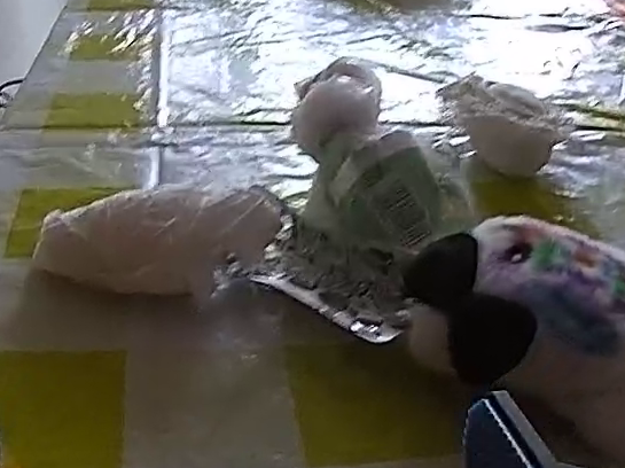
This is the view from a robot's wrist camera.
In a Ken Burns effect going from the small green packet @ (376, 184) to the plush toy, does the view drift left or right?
right
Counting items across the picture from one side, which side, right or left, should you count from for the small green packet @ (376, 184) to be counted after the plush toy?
right
